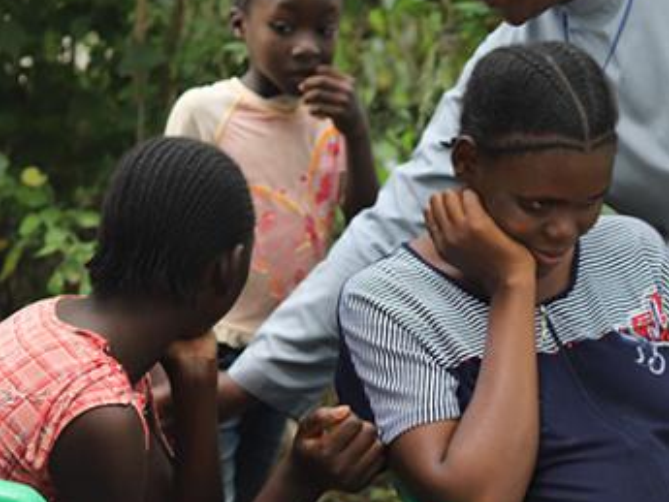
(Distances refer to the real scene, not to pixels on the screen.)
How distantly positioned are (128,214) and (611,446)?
765 mm

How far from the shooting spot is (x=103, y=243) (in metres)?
3.05

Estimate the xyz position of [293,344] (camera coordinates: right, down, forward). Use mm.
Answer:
(-62, 143, 3491)

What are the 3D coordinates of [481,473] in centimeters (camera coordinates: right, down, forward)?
(20, 30, 305)

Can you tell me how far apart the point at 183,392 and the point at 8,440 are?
358 mm

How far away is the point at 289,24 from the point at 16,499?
1.93m

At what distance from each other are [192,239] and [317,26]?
5.09ft

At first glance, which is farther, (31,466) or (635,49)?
(635,49)

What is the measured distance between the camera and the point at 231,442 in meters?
3.84

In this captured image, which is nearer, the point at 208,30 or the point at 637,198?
the point at 637,198

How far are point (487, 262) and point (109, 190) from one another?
1.75ft

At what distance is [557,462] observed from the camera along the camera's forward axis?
3.18 metres

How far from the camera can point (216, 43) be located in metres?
5.39

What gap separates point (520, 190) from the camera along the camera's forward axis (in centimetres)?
318

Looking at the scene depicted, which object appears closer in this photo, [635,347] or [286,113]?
[635,347]

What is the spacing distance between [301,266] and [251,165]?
22 centimetres

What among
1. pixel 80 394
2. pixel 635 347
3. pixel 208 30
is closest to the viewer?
pixel 80 394

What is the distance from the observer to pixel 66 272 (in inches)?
200

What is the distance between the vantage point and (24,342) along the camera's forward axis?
2.89 m

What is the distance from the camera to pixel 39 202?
5.17m

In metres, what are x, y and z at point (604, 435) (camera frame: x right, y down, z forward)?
(0.38, 0.26, 3.21)

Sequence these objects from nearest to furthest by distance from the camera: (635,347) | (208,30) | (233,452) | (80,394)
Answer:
(80,394)
(635,347)
(233,452)
(208,30)

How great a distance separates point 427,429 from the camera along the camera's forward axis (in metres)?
3.10
